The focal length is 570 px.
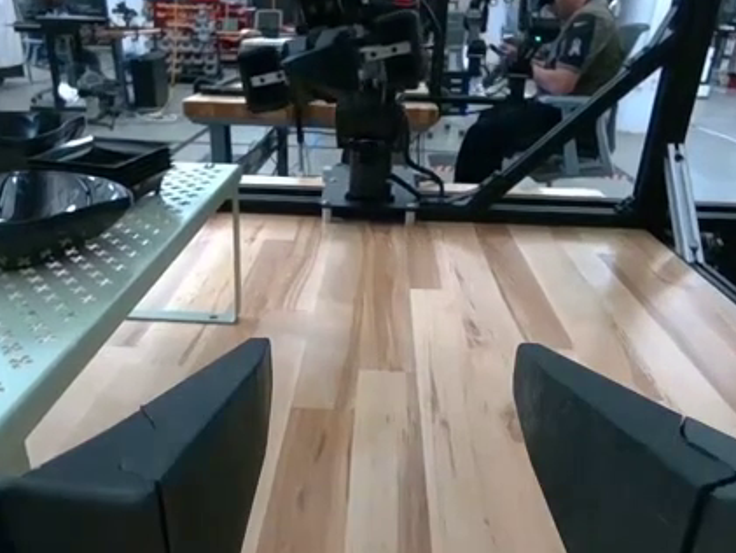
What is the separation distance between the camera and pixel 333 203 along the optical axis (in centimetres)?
73.1

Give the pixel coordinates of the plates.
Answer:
(6,214)

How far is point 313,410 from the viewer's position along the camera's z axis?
386mm

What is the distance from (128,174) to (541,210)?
562 mm

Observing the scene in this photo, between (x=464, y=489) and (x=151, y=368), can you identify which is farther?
(x=151, y=368)

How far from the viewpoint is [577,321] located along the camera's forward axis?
1.701 feet

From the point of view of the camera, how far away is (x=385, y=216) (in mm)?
743

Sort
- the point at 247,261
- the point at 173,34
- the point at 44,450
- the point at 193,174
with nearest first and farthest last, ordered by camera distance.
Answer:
1. the point at 44,450
2. the point at 193,174
3. the point at 247,261
4. the point at 173,34

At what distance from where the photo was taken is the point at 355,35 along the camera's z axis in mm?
539

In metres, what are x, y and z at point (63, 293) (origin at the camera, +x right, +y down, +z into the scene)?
(-0.129, 0.007, 0.235)

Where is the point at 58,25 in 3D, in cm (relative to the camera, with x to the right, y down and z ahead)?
(-237.8, -192.8, 423.6)

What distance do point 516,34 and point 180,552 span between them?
113.48 inches

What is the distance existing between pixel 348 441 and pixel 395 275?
26.0 centimetres

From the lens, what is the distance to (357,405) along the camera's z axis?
394 millimetres

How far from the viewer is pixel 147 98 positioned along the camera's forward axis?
4667 mm

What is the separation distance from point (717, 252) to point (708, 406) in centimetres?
42.8

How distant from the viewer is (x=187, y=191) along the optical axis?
372 millimetres

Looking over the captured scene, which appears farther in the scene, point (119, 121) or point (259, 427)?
point (119, 121)
